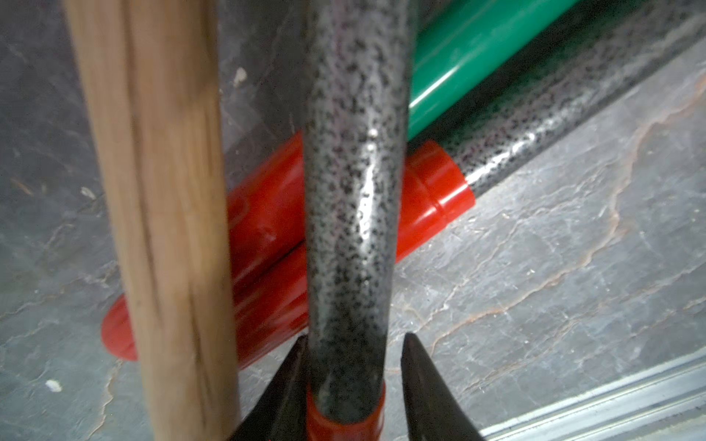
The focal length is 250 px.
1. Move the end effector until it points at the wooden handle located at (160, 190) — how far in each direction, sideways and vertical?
left by 4.0 cm, then up by 6.9 cm
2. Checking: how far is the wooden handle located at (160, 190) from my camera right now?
5.1 cm
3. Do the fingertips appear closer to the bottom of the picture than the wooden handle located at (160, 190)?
yes
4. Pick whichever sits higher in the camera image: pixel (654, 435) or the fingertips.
the fingertips
